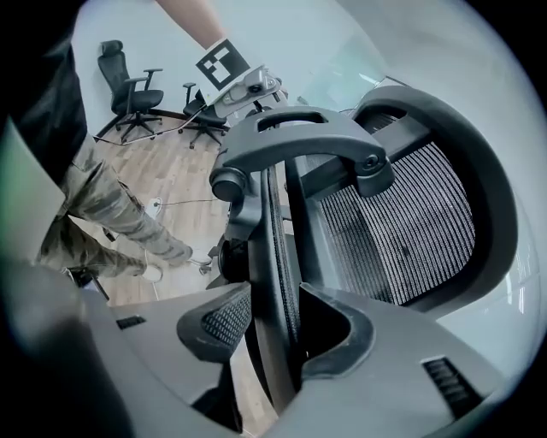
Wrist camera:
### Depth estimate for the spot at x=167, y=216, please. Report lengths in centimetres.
88.1 cm.

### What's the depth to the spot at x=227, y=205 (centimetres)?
122.2 cm.

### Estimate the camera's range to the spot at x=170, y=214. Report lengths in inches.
35.3 in.

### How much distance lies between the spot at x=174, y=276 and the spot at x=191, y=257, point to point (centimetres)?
18.5 cm.

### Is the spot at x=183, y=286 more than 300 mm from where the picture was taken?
Yes.

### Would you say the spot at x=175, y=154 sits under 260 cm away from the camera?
Yes.

